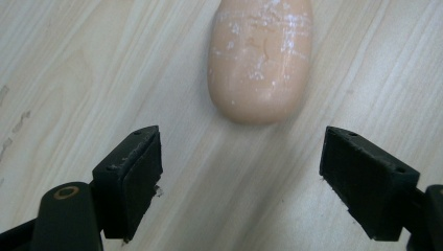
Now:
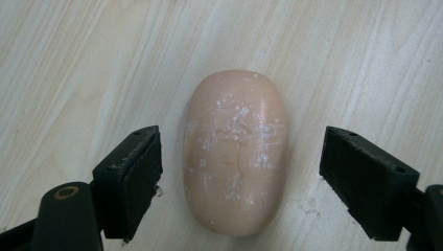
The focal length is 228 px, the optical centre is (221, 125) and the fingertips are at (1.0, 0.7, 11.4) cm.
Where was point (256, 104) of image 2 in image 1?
out of view
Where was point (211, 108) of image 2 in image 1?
out of view
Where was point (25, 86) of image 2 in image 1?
out of view
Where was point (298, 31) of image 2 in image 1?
out of view
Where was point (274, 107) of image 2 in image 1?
[303, 2]
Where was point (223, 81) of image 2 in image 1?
out of view
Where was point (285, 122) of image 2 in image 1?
[311, 20]
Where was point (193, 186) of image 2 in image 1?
[218, 67]
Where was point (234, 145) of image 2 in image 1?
[262, 30]
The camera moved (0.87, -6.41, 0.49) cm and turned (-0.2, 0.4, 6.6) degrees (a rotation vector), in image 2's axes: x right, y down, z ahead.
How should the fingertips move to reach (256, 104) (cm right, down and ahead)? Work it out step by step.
In image 1: out of view, so can't triangulate
Depth by eye ≈ 11.9 cm
Right of the camera = (x - centre x) * depth / focal length = (256 - 221) * 11.9 / 228 = 1.8 cm
Down from the camera = (y - centre y) * depth / focal length = (104 - 125) * 11.9 / 228 = -1.1 cm
Offset = (right, down, depth) - fingertips = (1.8, -1.1, 11.9) - (1.0, 0.7, 11.4) = (0.8, -1.8, 0.5) cm
Is that point where the fingertips would close? maybe
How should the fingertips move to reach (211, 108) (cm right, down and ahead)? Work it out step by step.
In image 1: out of view, so can't triangulate
Depth by eye ≈ 12.1 cm
Right of the camera = (x - centre x) * depth / focal length = (211 - 221) * 12.1 / 228 = -0.5 cm
Down from the camera = (y - centre y) * depth / focal length = (108 - 125) * 12.1 / 228 = -0.9 cm
Offset = (right, down, depth) - fingertips = (-0.5, -0.9, 12.1) - (1.0, 0.7, 11.4) = (-1.5, -1.6, 0.7) cm
Is that point where the fingertips would close? maybe
